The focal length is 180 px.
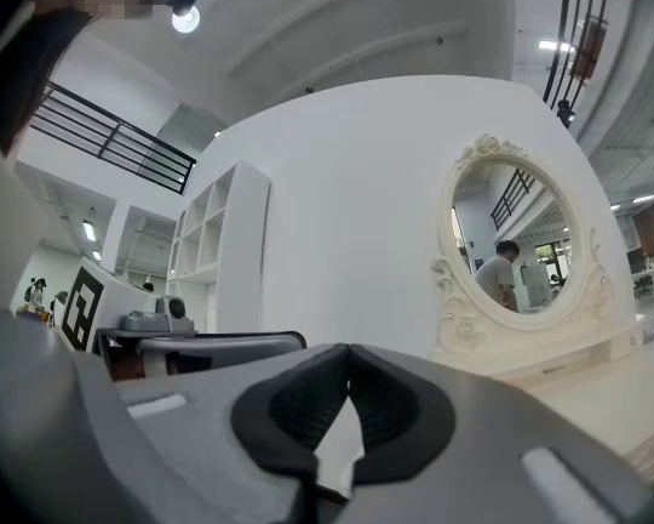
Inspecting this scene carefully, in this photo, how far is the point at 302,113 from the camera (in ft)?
4.13

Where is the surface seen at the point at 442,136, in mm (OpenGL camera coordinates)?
(518, 579, -634)

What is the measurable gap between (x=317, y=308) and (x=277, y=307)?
0.804 ft

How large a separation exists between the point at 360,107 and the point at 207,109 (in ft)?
14.23

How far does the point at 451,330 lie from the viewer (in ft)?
1.58

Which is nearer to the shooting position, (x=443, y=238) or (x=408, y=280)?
(x=443, y=238)

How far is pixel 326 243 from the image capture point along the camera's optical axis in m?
0.84

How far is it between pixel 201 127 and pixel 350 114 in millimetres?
4500

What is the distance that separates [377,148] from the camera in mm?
806

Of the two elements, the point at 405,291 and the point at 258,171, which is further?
the point at 258,171

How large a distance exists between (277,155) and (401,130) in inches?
35.57

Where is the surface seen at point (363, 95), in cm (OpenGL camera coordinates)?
(22.0, 113.0, -95.5)

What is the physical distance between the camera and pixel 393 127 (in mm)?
783

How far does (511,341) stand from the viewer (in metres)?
0.37

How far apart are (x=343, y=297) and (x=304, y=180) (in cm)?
71.5

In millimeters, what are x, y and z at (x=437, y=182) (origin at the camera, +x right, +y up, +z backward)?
(442, 322, -620)

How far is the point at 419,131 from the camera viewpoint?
2.297ft

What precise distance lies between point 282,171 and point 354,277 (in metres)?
0.90

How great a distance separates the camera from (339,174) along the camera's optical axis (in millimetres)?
894

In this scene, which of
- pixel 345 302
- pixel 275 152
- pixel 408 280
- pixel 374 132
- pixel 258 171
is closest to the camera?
pixel 408 280

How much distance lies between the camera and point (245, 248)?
0.95 meters

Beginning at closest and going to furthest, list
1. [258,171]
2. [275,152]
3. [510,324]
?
1. [510,324]
2. [258,171]
3. [275,152]

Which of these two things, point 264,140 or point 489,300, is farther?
point 264,140
